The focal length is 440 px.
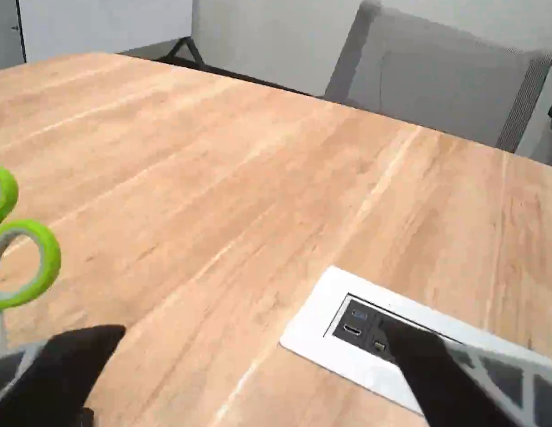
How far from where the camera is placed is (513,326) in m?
0.417

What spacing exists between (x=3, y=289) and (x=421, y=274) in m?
0.408

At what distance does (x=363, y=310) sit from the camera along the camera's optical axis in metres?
0.408

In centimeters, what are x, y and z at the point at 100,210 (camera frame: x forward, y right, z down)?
(47.8, -19.6, -0.5)

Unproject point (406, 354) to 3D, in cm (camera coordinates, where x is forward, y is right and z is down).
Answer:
(10.3, 3.1, 3.3)

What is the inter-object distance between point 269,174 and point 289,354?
0.299m

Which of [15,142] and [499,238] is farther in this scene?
[15,142]

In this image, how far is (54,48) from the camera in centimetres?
197.9

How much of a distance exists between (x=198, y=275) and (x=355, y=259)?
16.9 centimetres

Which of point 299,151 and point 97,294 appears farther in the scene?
point 299,151

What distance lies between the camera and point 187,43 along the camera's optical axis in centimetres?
280.5

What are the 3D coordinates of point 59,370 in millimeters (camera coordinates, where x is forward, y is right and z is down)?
(83, -43, 32)

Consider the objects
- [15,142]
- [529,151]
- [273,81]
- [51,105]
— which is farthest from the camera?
[273,81]

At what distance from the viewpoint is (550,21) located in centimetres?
192.9

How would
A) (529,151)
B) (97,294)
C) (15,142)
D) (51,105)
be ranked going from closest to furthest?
(97,294), (15,142), (51,105), (529,151)

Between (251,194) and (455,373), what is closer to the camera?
(455,373)

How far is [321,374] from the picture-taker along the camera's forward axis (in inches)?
13.56

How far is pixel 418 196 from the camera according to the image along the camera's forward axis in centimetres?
60.4

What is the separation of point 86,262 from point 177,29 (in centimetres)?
258.7

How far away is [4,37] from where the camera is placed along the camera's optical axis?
1967 mm

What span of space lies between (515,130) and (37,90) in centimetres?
91.7

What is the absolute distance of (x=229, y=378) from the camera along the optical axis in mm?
328

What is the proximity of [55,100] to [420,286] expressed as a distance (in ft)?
2.136
